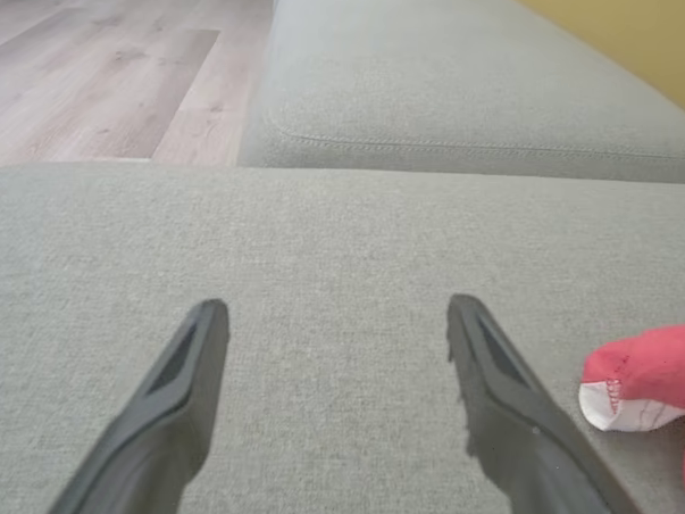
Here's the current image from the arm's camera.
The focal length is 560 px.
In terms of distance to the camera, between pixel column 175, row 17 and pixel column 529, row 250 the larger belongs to pixel column 175, row 17.
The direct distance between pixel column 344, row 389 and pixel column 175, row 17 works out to 253.0 centimetres.
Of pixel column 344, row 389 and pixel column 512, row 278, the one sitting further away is pixel column 512, row 278.
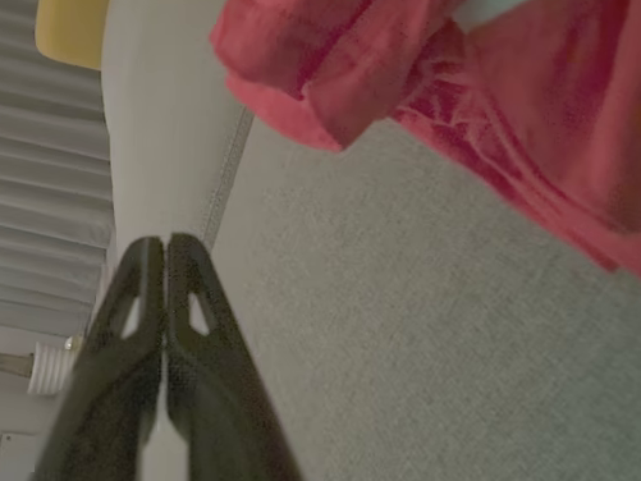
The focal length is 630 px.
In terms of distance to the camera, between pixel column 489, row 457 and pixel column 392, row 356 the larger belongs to pixel column 392, row 356.
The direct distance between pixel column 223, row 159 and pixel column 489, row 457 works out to 48.9 centimetres.
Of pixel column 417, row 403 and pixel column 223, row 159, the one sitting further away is pixel column 223, row 159.
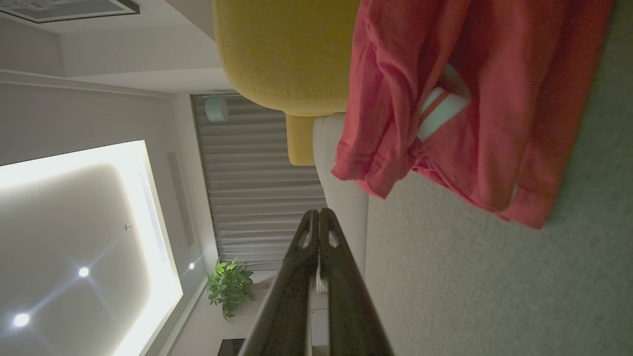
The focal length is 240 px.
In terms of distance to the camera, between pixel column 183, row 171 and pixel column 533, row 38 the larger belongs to pixel column 183, row 171.
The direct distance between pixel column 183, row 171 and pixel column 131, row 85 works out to 168.2 centimetres.
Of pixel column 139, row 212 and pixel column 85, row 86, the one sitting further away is pixel column 139, row 212.
